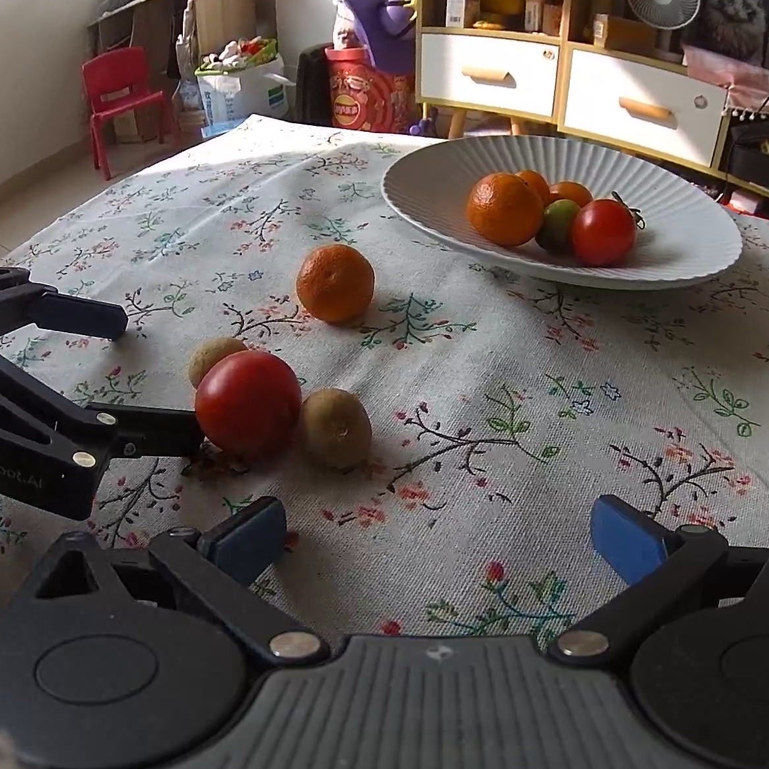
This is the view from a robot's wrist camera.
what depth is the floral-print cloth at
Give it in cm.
18.2
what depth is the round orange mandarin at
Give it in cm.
20.6
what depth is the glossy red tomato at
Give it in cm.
14.9
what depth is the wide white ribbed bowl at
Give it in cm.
26.2
